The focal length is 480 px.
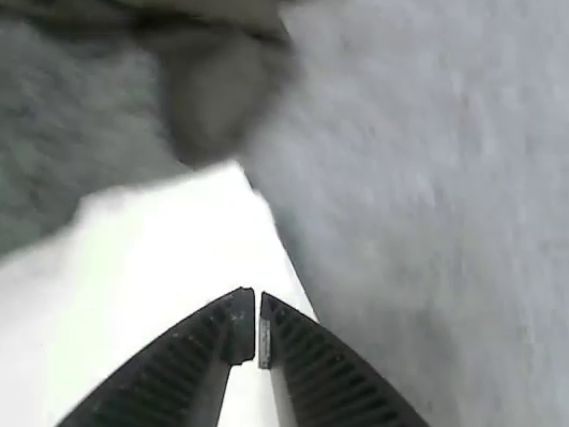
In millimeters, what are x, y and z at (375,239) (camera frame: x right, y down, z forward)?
(39, 11, 205)

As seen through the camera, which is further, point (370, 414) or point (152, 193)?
point (152, 193)

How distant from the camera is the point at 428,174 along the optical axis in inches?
8.34

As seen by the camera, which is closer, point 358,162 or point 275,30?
point 275,30

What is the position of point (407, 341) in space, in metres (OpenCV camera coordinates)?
(0.053, 0.055, 0.208)

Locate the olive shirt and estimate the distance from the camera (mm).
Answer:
(213,94), 166 mm

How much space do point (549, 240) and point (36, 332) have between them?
0.723 feet

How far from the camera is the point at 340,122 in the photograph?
0.663ft

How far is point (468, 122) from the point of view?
0.217 m

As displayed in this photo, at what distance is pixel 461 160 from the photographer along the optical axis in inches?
8.50

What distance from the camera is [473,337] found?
216mm

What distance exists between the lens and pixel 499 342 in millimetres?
219

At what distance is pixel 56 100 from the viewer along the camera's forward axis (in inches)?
6.94

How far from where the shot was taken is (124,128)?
0.182 meters

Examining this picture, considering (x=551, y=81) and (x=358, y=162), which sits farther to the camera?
(x=551, y=81)

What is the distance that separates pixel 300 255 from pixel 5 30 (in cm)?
13.5

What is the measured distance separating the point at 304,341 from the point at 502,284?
144 millimetres

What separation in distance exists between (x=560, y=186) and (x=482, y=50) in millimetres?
74
